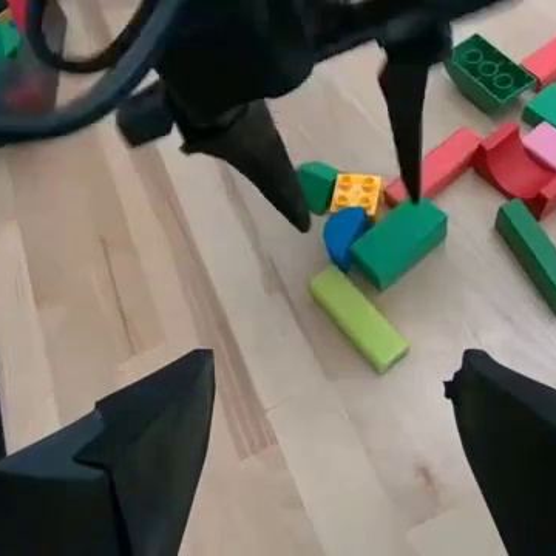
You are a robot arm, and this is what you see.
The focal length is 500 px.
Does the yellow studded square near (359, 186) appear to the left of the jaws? no
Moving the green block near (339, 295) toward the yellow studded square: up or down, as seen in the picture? up
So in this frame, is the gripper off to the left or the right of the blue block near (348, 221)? left
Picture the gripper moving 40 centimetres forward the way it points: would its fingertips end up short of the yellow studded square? no
